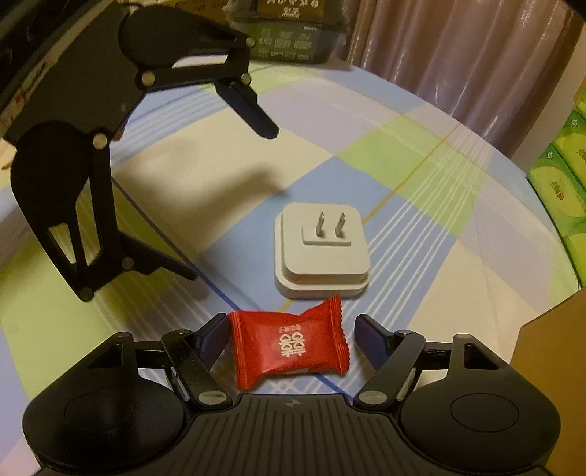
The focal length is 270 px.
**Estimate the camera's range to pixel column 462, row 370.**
62 millimeters or so.

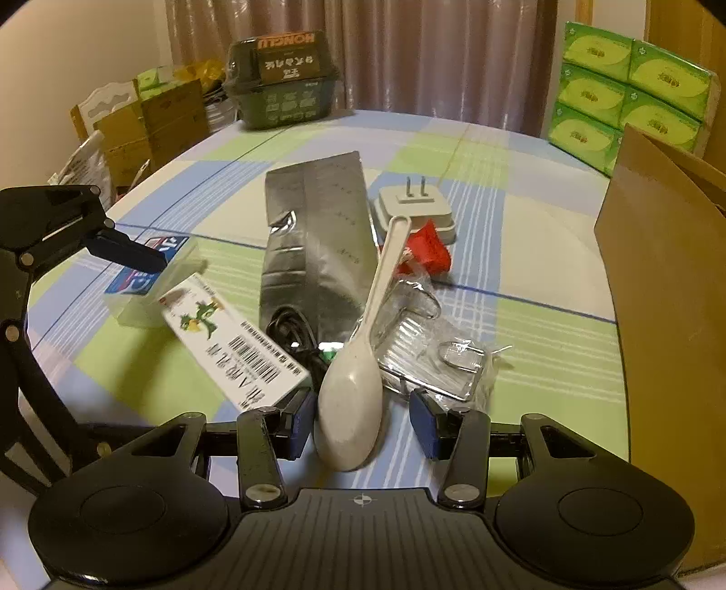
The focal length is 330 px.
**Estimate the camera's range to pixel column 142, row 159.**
874 millimeters or so.

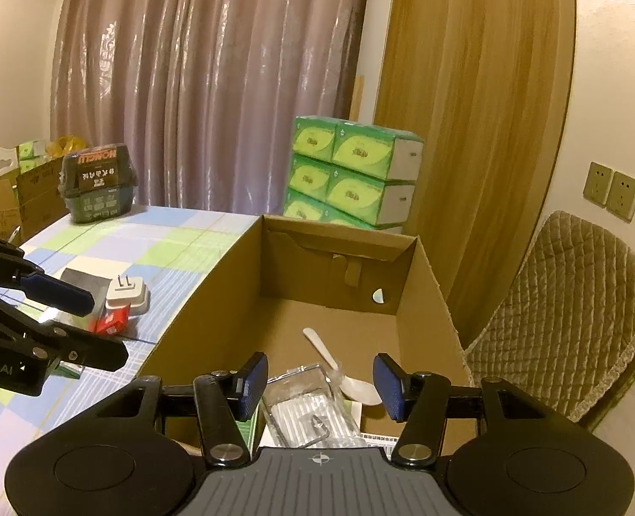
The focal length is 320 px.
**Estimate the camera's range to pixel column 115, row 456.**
44 millimeters or so.

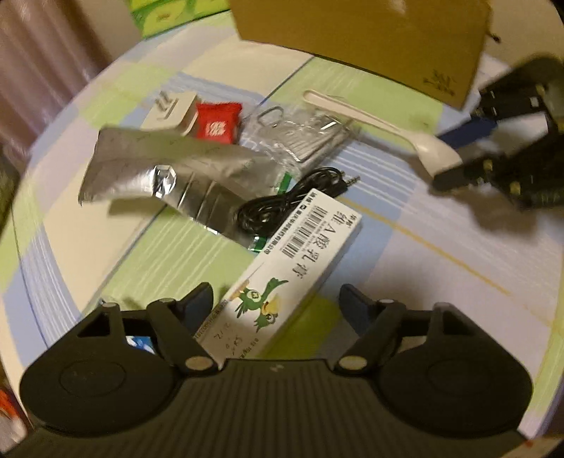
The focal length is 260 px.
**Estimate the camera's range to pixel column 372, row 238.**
175 millimeters or so.

